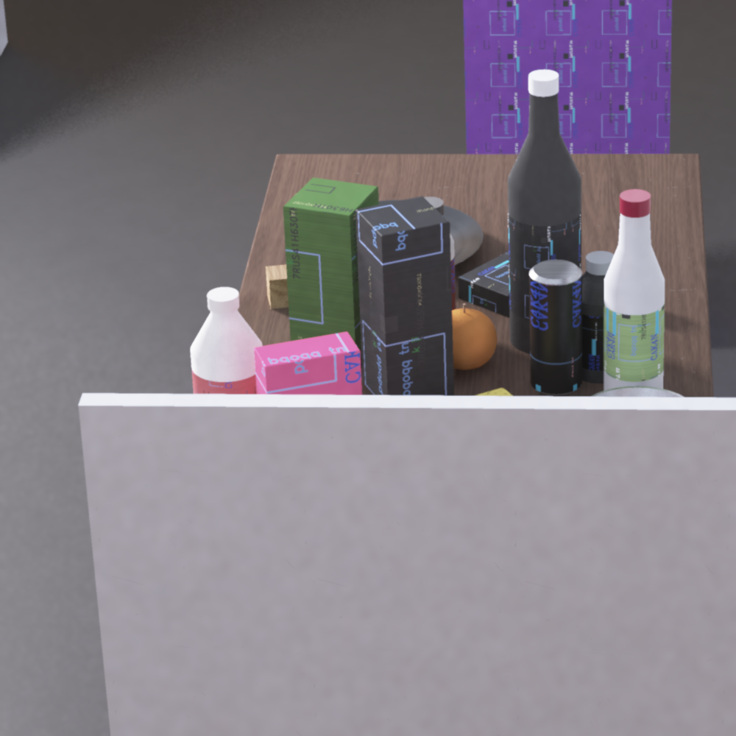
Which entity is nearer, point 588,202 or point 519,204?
point 519,204

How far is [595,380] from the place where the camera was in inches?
113.82

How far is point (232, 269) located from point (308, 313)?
1821 millimetres

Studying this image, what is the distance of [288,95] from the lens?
540.0cm

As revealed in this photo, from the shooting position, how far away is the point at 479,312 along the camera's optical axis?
9.568 ft

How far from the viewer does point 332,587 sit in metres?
2.30

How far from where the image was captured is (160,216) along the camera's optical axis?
4.93 metres

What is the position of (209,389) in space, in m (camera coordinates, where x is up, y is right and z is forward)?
(-0.021, -0.152, 2.695)

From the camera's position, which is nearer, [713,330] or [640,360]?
[640,360]

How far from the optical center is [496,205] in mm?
3283

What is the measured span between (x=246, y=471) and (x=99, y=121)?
314.2 centimetres

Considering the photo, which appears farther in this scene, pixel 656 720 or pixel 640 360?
pixel 640 360

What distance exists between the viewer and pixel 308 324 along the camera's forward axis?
293.1 cm

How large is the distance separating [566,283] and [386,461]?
61.8 centimetres

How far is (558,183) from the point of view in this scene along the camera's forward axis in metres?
2.86

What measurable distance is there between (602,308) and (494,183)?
0.52 m

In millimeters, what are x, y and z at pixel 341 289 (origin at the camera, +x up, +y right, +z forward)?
(81, -28, 2895)
